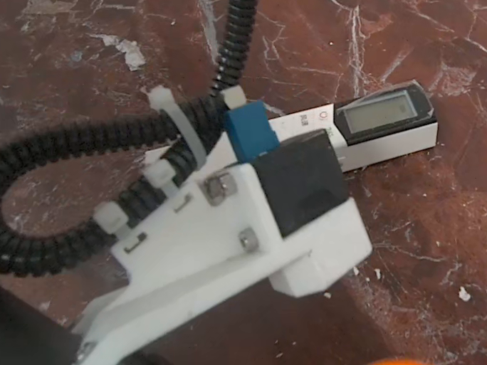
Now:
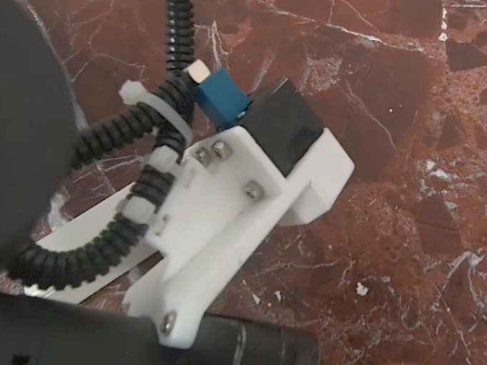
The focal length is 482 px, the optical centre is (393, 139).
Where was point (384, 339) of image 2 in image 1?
[480, 351]
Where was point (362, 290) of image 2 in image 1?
[465, 295]
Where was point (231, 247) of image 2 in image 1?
moved
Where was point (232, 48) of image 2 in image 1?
[370, 33]
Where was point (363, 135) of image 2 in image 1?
[486, 148]
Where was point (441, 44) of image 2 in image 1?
out of view
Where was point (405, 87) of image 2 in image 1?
out of view
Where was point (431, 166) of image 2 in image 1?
out of view
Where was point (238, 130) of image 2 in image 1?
moved
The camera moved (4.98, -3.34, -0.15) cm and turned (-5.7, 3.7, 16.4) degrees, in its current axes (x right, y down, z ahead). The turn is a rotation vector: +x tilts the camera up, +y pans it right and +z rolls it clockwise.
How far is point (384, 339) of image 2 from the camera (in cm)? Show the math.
Match in image 1: (480, 351)
Lens distortion: small, but non-square pixels can throw off triangulation
Depth ≈ 22.4 cm
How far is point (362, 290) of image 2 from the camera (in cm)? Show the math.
Match in image 1: (465, 295)
Lens distortion: small, but non-square pixels can throw off triangulation
Depth ≈ 23.6 cm
